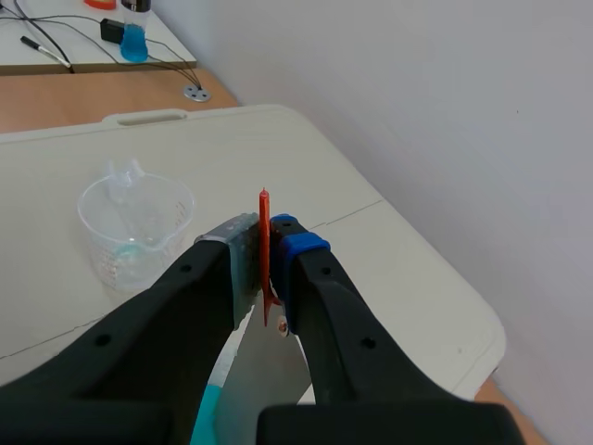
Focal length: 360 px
Question: Pixel [41, 151] and pixel [94, 196]: which one is nearer to the camera? Reply in plain English.
Answer: Pixel [94, 196] is the nearer one.

Question: how far is it pixel [291, 181] to pixel [202, 265]
Reply in plain English.
Answer: About 46.1cm.

Question: How much farther away does pixel [411, 186] sit than pixel [577, 228]? Reply in plain English.
Answer: Roughly 18.1cm farther from the camera.

Question: Tell me if pixel [291, 181] is farther away than pixel [389, 294]. True or false?
Answer: true

Question: How far off is pixel [41, 151] from pixel [389, 294]? Reply in plain English.
Answer: Somewhere around 45.8cm.

